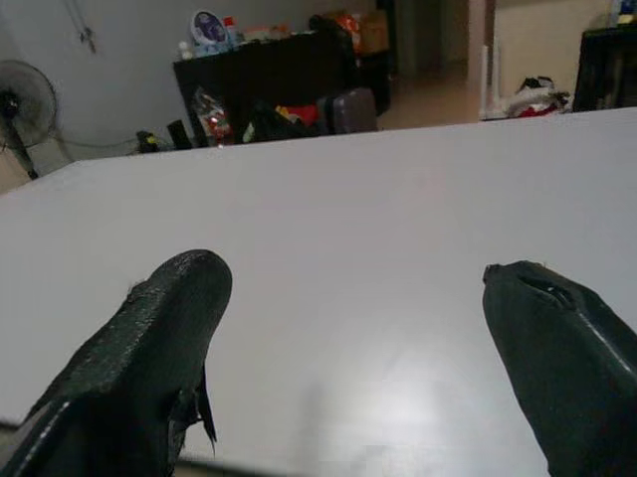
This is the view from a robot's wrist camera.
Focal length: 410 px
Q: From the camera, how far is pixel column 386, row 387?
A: I'd say 23.8 cm.
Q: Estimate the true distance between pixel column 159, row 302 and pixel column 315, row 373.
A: About 20.1 cm apart.
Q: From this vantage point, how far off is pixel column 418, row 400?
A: It's 22.6 cm away.
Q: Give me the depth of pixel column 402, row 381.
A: It's about 23.9 cm away.
